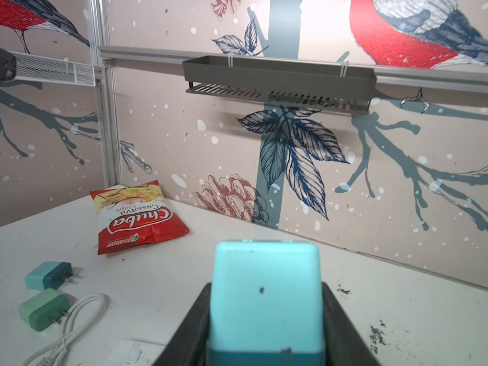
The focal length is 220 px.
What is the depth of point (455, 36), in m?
0.45
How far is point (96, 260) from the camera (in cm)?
44.5
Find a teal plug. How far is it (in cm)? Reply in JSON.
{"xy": [48, 276], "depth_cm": 36.9}
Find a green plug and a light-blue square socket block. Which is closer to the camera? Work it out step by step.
Green plug: at (44, 308), depth ~ 31.8 cm
Light-blue square socket block: at (265, 306), depth ~ 7.4 cm
Compare the depths: 7.4 < 31.8
Closer: light-blue square socket block
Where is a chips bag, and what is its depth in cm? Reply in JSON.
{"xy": [136, 219], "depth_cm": 52.1}
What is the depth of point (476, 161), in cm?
48.3
